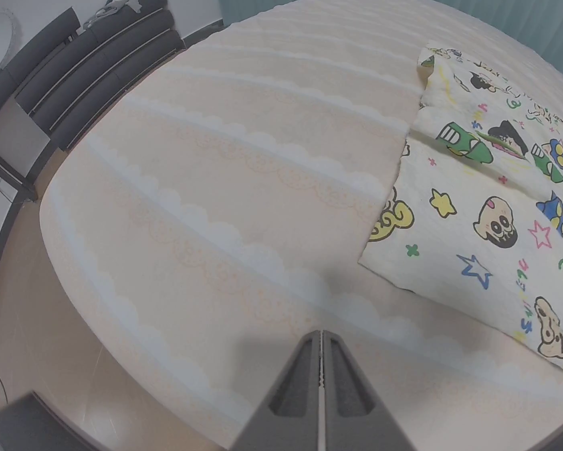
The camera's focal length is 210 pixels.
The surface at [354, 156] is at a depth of 13.9 cm.
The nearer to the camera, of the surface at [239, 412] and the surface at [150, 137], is the surface at [239, 412].
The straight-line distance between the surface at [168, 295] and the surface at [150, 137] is 15.9 cm.
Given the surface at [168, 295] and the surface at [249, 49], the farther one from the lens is the surface at [249, 49].
